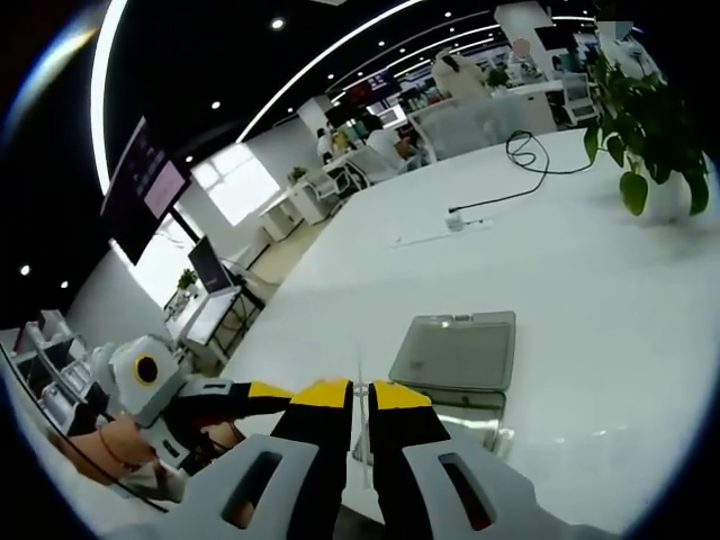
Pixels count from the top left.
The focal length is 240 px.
(1) At what distance from the camera does the spot at <384, 78> appear?
Solution: 2030 millimetres.
(2) At what distance from the camera does the box at <455, 352> appear?
Solution: 296 millimetres.
(3) At what distance from the camera does the spot at <191, 295> appear?
Solution: 2631 millimetres.
(4) At what distance from the camera does the spot at <504, 315> appear?
Solution: 283 millimetres.
(5) At what distance from the camera does the spot at <522, 396> appear?
Solution: 213 millimetres.
(6) At what distance from the camera does the spot at <254, 119> appear?
Solution: 4200 millimetres.
